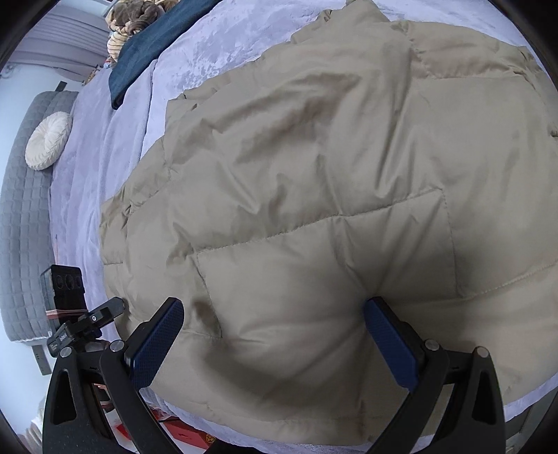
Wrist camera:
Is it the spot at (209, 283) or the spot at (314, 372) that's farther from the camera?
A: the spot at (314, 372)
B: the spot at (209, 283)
B
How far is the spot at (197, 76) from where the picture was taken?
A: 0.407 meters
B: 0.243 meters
B
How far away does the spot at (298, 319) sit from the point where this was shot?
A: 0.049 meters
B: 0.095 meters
B
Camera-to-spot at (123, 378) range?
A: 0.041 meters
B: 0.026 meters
A
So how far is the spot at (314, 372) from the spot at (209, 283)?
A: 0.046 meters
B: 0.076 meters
B
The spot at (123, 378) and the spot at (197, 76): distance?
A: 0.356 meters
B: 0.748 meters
A
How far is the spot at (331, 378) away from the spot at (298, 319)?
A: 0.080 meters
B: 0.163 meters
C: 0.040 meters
C
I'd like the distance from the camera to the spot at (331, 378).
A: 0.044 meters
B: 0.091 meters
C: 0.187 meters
B
